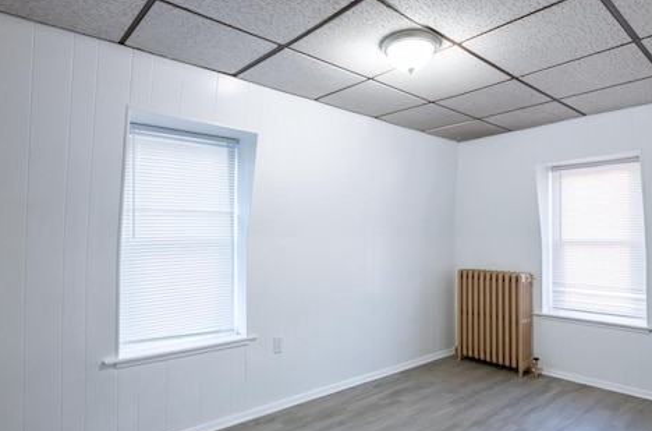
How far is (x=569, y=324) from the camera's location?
13.2 feet

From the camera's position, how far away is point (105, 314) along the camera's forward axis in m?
2.67

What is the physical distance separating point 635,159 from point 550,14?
2.41m

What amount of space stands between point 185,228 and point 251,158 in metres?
0.74

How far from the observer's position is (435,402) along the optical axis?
3.46 metres

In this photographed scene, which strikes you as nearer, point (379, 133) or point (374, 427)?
point (374, 427)

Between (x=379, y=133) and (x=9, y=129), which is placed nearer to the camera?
(x=9, y=129)

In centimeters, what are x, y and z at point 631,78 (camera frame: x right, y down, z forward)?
(227, -101, 298)

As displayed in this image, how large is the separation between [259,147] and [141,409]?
203 cm

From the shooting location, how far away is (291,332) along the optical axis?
11.5 feet

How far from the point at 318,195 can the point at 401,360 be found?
207 cm

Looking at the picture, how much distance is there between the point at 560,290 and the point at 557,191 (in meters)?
1.07

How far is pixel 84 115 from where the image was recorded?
2629 millimetres

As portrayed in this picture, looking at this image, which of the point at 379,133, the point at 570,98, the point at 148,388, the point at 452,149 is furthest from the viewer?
the point at 452,149

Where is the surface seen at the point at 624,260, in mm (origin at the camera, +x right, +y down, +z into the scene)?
(2905, 435, 3794)

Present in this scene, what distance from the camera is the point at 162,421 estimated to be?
2821 millimetres

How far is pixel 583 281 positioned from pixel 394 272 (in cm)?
195

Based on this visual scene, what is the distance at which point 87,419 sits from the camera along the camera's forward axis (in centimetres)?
255

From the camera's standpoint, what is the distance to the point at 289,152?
137 inches

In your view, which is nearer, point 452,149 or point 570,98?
point 570,98

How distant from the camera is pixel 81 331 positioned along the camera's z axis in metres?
2.58

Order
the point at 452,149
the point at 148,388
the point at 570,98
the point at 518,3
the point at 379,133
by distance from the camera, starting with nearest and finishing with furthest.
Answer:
the point at 518,3, the point at 148,388, the point at 570,98, the point at 379,133, the point at 452,149

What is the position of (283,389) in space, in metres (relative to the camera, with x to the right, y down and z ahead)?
(-0.35, 1.48, 3.43)
